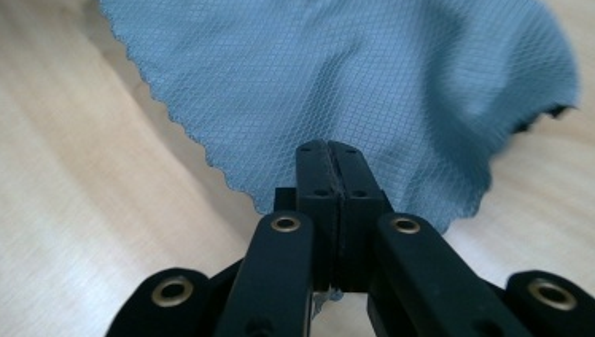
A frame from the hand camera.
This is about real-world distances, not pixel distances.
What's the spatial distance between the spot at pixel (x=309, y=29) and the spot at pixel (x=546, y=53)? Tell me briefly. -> Around 10.4 centimetres.
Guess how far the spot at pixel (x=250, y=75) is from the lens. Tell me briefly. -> I'd say 15.7 centimetres.
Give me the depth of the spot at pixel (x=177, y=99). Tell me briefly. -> The depth is 14.9 centimetres.
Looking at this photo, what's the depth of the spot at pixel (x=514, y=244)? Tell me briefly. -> The spot at pixel (x=514, y=244) sits about 12.8 centimetres away.
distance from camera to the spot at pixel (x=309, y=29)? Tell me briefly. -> 17.1 centimetres.
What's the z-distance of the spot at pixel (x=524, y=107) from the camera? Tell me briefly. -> Approximately 13.2 centimetres.
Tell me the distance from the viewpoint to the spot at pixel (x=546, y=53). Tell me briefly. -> About 14.1 centimetres from the camera.
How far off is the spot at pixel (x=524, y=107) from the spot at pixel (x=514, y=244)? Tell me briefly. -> Just about 5.2 centimetres.
